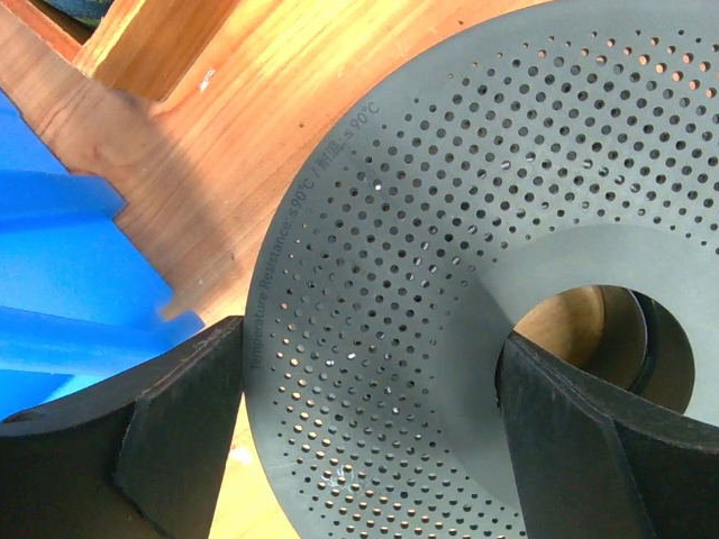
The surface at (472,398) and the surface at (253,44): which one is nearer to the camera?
The surface at (472,398) is closer to the camera.

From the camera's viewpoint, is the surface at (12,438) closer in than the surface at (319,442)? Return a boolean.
true

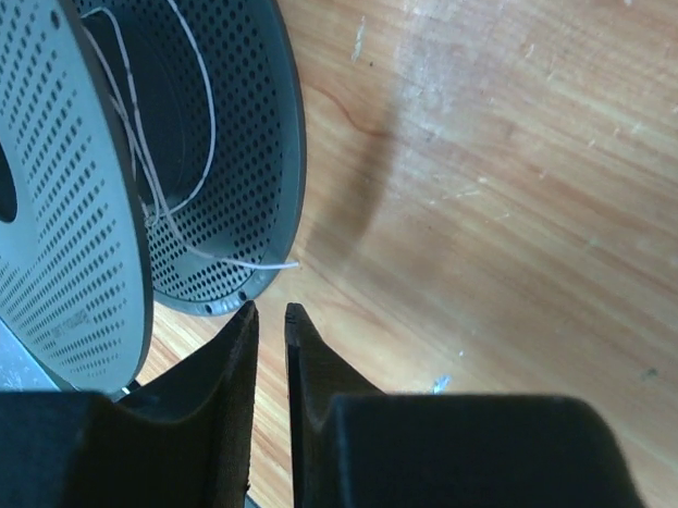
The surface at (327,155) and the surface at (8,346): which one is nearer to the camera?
The surface at (327,155) is closer to the camera.

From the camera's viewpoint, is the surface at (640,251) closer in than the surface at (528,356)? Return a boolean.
true

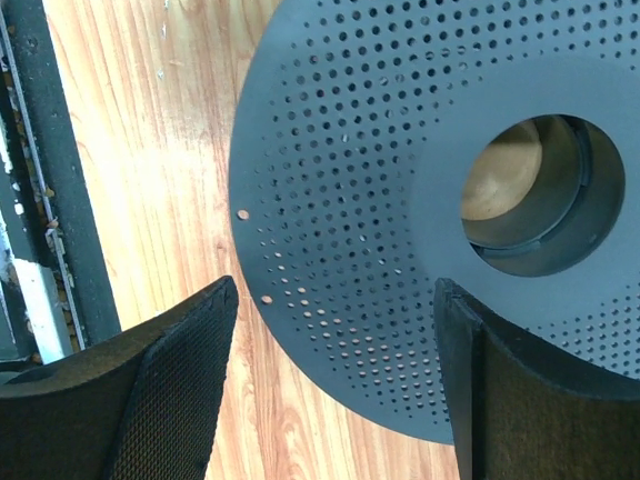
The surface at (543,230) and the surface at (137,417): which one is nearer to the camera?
The surface at (137,417) is closer to the camera.

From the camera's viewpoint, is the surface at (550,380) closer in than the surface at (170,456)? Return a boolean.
true

